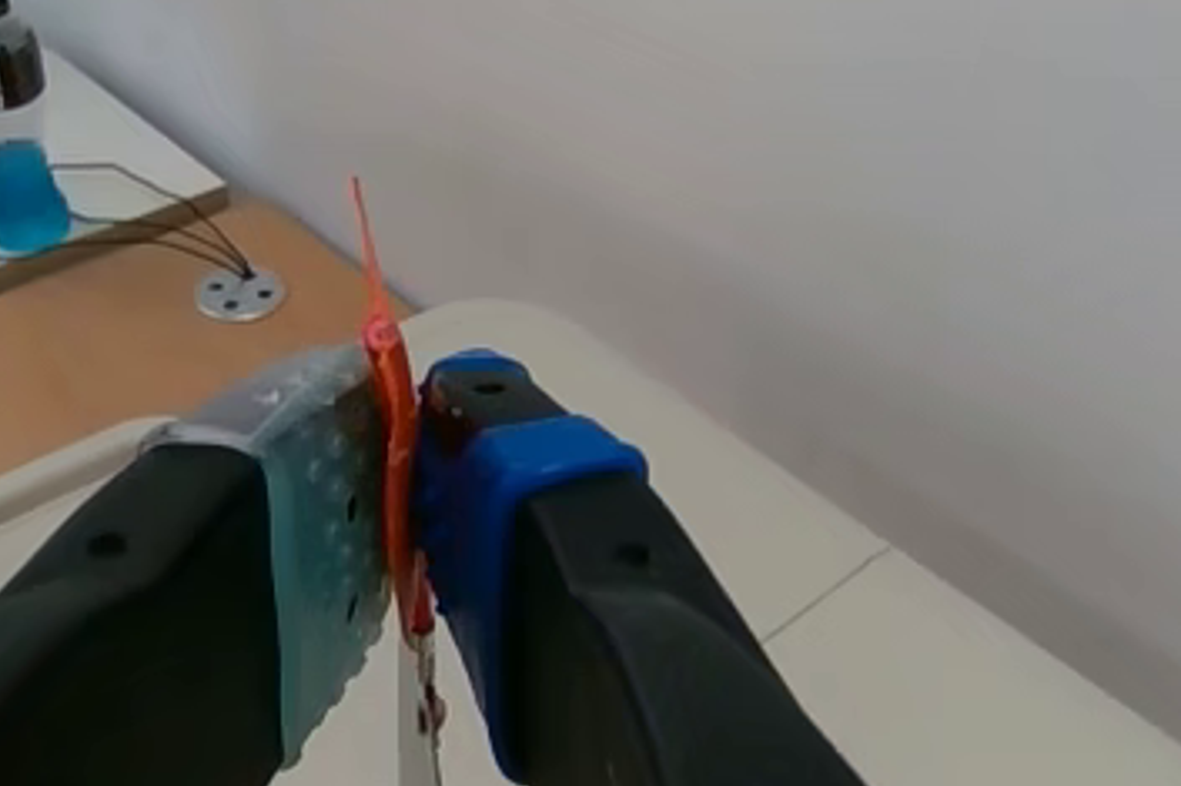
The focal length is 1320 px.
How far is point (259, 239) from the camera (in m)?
1.147
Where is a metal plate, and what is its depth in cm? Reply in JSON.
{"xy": [229, 296], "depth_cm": 107.7}
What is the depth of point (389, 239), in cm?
107.4
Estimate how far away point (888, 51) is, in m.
0.653
